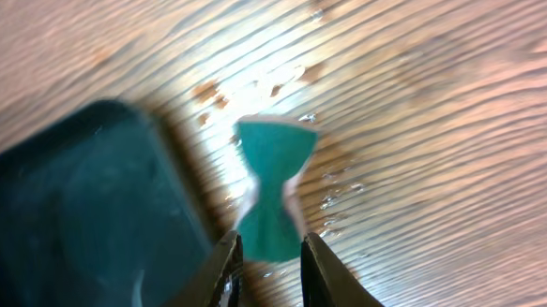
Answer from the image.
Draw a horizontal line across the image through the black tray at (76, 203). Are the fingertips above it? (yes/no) no
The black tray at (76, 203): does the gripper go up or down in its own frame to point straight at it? down
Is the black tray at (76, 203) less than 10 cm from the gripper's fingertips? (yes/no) no
